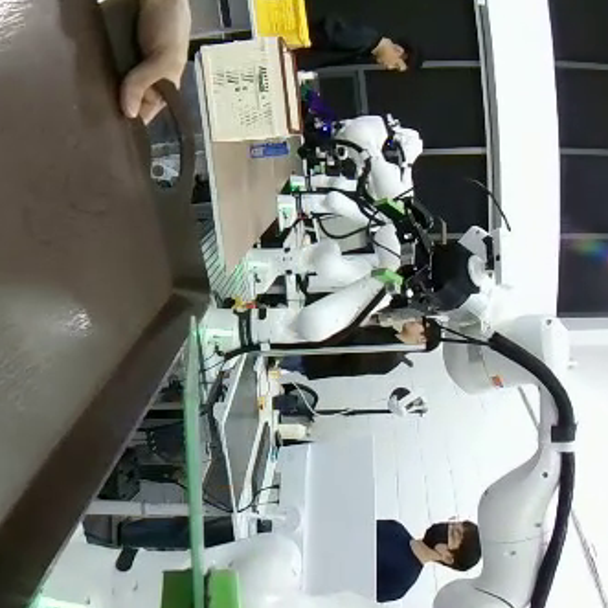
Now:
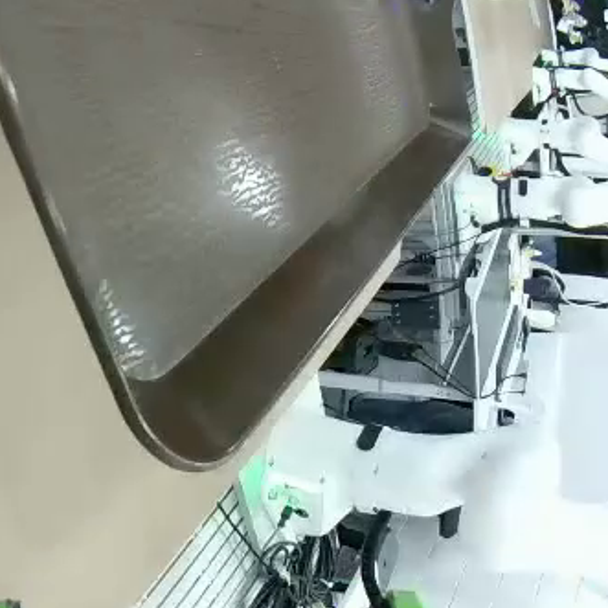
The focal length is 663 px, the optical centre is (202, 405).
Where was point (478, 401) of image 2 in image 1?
[236, 514]
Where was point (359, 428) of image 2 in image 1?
[117, 552]
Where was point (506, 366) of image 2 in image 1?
[261, 479]
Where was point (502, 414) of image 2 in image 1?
[261, 523]
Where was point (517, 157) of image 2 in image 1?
[261, 284]
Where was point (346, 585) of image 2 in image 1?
out of view
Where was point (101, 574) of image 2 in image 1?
out of view
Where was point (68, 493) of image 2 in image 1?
out of view
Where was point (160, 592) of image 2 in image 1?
out of view
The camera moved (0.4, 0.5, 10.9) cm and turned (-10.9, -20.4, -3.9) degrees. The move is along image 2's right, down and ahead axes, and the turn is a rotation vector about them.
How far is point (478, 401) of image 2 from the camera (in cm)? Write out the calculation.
Same point in image 1: (236, 514)
Lens distortion: too large to triangulate
Estimated depth ≈ 195.6 cm
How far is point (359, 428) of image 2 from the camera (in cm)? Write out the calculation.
Same point in image 1: (117, 552)
Lens distortion: small
With the camera's turn undone = (117, 552) rotated by (10.9, 20.4, 3.9) degrees = (350, 426)
Disparity in x = 350 − 359 = -9 px, too small to triangulate
Estimated depth ≈ 87.2 cm
